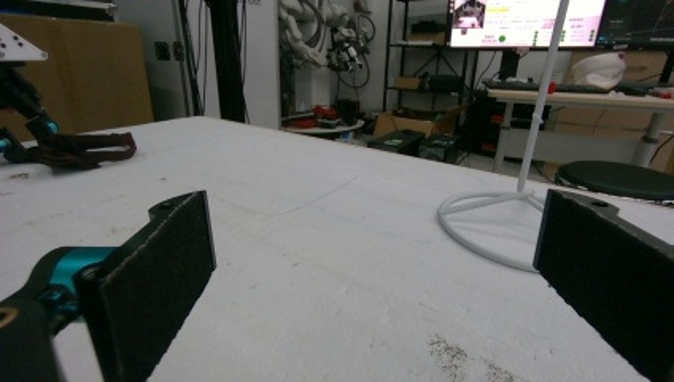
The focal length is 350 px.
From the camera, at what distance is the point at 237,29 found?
1.415 meters

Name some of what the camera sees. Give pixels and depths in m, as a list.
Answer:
- monitor (525, 19): 1.464 m

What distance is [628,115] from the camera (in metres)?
1.763

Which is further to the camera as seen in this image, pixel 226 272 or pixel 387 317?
pixel 226 272

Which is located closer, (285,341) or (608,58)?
(285,341)

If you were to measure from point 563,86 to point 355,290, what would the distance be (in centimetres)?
150.2

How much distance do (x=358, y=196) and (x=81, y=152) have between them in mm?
329

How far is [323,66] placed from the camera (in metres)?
2.996

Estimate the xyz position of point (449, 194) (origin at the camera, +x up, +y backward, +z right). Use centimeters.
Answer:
(-0.5, -35.1, 11.3)

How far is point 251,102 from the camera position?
8.105 feet

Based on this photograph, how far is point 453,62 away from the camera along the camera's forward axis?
10.036 feet

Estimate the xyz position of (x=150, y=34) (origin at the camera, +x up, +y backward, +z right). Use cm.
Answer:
(98.8, -217.3, -118.4)

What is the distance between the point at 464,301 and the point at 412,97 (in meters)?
3.359

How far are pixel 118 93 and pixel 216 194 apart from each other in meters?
1.834

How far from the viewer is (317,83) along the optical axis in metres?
3.241

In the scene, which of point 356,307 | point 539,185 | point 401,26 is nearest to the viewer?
point 356,307

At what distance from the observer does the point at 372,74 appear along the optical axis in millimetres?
3531

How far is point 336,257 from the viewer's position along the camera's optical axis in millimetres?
243
